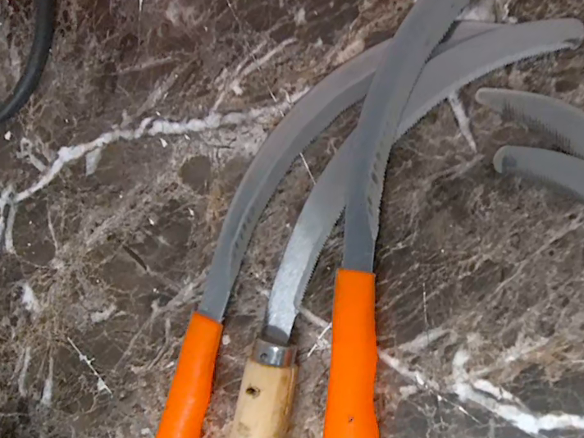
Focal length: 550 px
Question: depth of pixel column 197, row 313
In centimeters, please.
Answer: Pixel column 197, row 313 sits 25.2 centimeters from the camera.

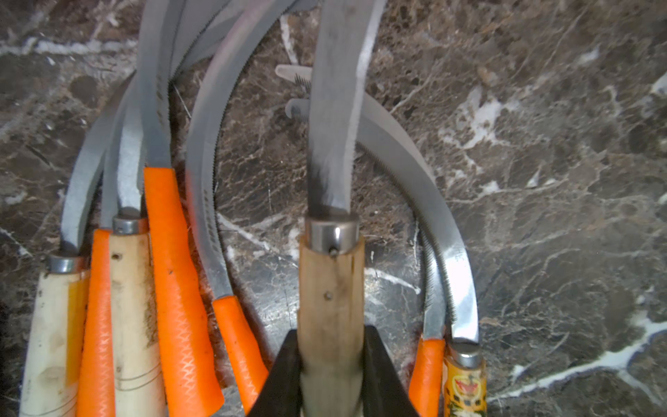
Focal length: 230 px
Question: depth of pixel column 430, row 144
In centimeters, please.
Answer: Pixel column 430, row 144 sits 12.7 centimeters from the camera.

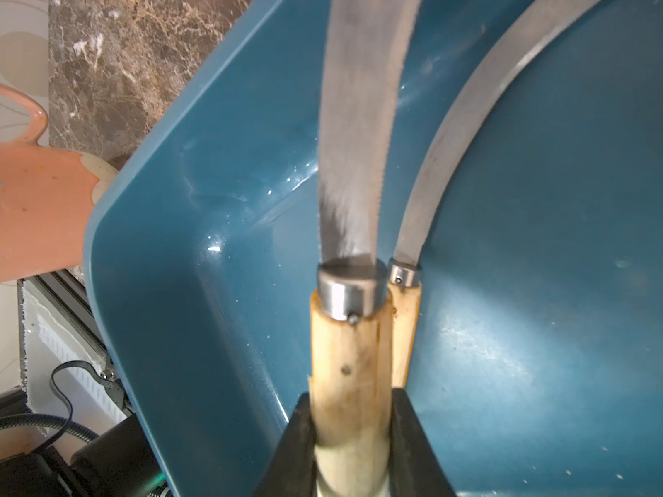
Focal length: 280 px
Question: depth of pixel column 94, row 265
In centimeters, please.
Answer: Pixel column 94, row 265 sits 16.5 centimeters from the camera.

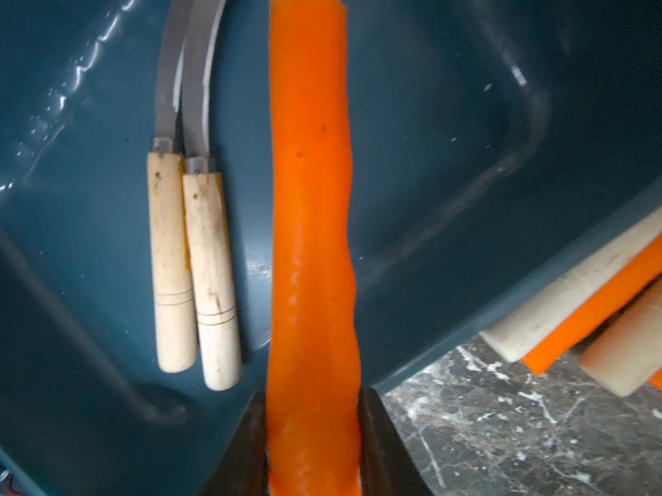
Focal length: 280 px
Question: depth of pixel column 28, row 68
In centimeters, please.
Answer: Pixel column 28, row 68 sits 14.8 centimeters from the camera.

